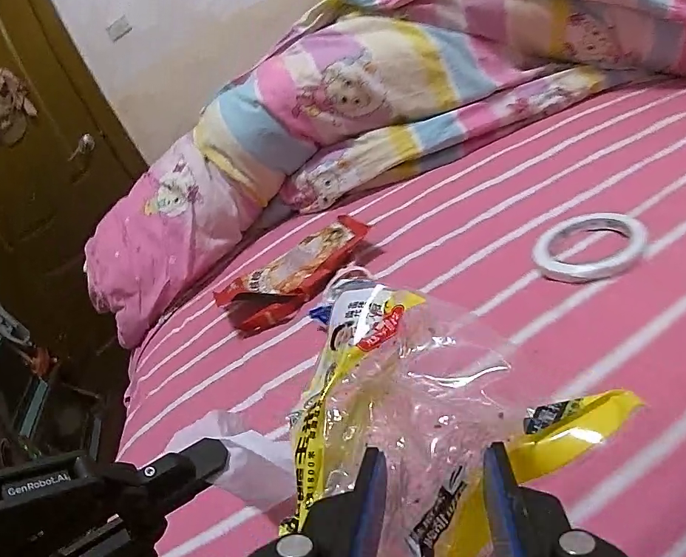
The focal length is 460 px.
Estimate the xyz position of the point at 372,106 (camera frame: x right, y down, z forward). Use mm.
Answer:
(35, -260, 655)

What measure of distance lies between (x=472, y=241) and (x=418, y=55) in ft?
1.161

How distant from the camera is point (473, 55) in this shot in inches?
25.49

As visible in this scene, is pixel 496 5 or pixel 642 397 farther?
pixel 496 5

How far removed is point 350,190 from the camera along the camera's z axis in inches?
27.25

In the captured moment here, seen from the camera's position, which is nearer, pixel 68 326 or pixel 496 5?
pixel 496 5

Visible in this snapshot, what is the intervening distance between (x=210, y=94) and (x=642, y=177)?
1.611 m

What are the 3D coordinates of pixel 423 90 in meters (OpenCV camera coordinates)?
(0.109, -0.288, 0.643)

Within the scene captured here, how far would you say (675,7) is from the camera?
1.528ft

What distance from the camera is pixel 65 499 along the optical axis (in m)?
0.132

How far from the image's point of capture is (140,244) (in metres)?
0.737

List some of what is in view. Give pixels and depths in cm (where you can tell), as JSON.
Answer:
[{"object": "tape ring", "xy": [588, 244]}, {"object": "yellow-and-clear wrapper", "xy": [424, 393]}, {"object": "red packet", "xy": [292, 275], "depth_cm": 53.0}]

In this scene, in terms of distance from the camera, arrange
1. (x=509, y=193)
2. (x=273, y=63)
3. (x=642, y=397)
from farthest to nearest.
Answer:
(x=273, y=63)
(x=509, y=193)
(x=642, y=397)

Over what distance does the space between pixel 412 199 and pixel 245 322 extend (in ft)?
0.902

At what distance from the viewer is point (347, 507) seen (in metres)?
0.084

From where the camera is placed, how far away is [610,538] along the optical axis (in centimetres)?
19.3

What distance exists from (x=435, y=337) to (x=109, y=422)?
2.004 metres

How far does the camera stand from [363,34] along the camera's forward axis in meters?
0.655
